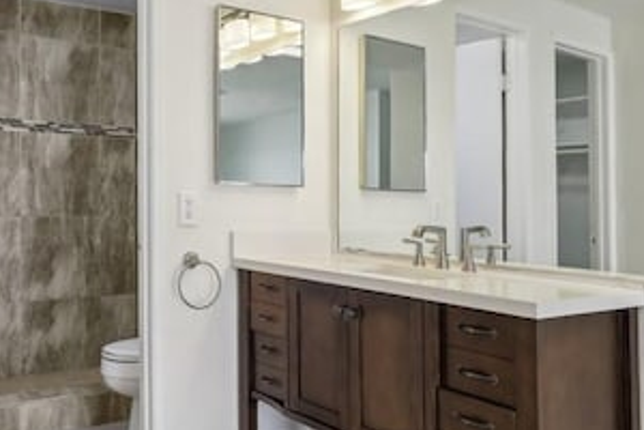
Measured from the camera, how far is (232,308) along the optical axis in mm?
2538

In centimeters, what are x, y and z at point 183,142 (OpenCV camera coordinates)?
(-51, -26, 238)

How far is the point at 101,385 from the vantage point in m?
3.27

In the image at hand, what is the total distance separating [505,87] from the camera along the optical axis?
2.27 meters

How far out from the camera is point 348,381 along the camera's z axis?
2.08 metres

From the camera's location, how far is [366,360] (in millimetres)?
2029

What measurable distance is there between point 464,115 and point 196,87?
0.94 m

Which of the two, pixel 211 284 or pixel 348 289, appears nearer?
pixel 348 289

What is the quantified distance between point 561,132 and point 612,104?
0.15 meters

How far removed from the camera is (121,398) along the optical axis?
10.8 ft

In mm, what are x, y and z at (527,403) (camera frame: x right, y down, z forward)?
(444, 422, 1617)

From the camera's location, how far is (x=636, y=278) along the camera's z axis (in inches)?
75.1

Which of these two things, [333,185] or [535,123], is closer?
[535,123]

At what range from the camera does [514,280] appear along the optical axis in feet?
6.70

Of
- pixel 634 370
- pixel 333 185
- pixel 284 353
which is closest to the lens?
pixel 634 370

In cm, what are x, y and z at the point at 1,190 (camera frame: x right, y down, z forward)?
(-176, -14, 344)

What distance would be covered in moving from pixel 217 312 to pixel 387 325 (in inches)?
30.7

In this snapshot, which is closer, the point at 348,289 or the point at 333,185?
the point at 348,289

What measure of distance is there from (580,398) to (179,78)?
5.20ft

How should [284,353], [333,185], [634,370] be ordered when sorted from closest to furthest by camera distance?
[634,370] < [284,353] < [333,185]

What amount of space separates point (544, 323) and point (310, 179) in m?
1.30

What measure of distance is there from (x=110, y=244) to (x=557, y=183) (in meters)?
2.62

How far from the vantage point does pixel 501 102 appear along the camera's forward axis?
2285 mm
